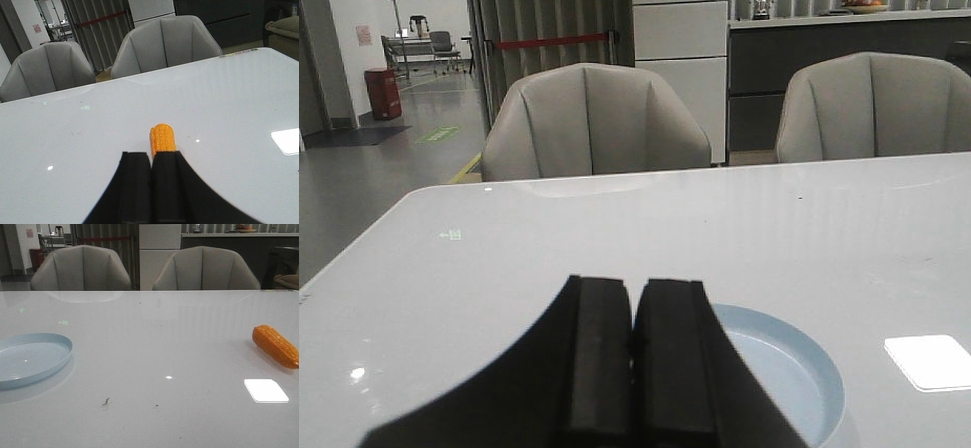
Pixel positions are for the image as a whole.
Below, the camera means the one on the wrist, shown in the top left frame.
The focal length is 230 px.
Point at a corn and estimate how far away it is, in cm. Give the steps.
Pixel: (162, 138)
Endpoints: (150, 141), (174, 138)
Apparent span = √((174 − 150)² + (141 − 138)²) = 24 px
Real span ≈ 4.2 cm
Distance = focal length × real span / apparent span = 230 × 4.2 / 24 = 40.2 cm
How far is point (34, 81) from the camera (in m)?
1.21
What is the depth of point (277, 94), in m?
0.52
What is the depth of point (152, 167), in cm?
11.0
